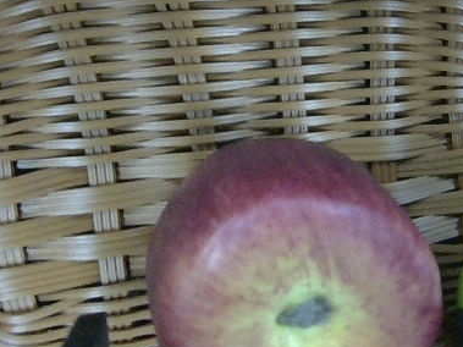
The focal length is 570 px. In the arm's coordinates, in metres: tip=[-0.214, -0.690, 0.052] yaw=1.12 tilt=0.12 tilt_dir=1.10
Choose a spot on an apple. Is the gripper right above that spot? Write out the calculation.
Apple: at (295, 277)
Where the gripper would land: (277, 324)
Offset right in the image ≈ -0.002 m
Offset up in the image ≈ 0.025 m
Image right, in the arm's axes = (cos(yaw), sin(yaw)) = (cos(1.12), sin(1.12)) = (0.436, 0.900)
Image up, in the arm's axes = (-sin(yaw), cos(yaw)) = (-0.900, 0.436)
Move = offset right * image right + offset up * image up = -0.002 * (0.436, 0.900) + 0.025 * (-0.900, 0.436) = (-0.023, 0.009) m
Goal = tip + move = (-0.214, -0.690) + (-0.023, 0.009) = (-0.237, -0.681) m
Distance to move = sqrt((-0.023)^2 + 0.009^2) = 0.025 m
Lined up (within 0.02 m)? 0.025 >= 0.02, so no
